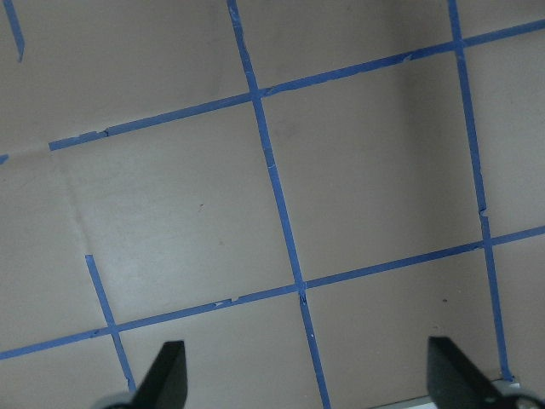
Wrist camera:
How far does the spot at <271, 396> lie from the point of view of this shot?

about 527 mm

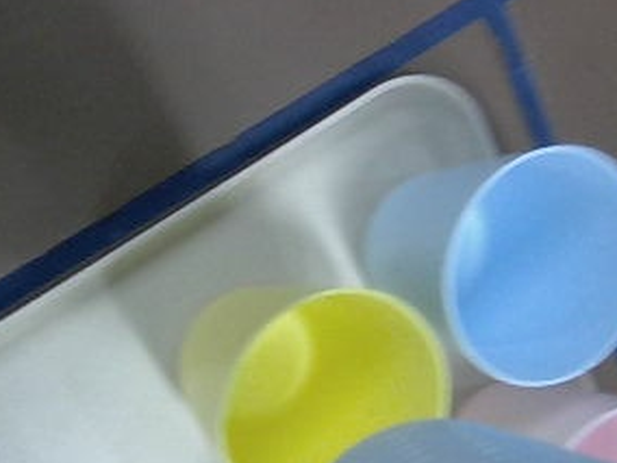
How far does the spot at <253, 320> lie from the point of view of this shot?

about 312 mm

